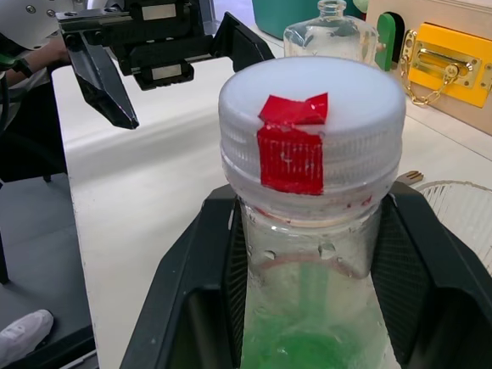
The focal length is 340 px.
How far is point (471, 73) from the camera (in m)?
0.376
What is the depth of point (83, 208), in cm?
31.1
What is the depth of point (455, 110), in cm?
40.9
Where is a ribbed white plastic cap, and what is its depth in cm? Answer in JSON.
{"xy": [360, 131], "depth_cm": 5.7}
